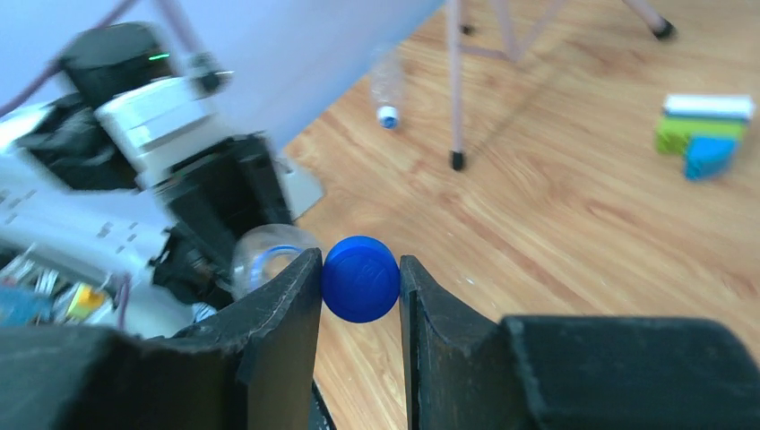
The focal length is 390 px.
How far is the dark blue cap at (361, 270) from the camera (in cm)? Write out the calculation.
Actual span: about 3.1 cm
Edges: (361, 236), (361, 322)
Span in the image = 322 - 236 = 86 px
Distance from the camera = focal length * actual span / span in the image = 390 * 3.1 / 86 = 14.1 cm
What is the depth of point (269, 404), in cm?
8.1
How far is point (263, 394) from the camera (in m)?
0.076
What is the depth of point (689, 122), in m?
0.370
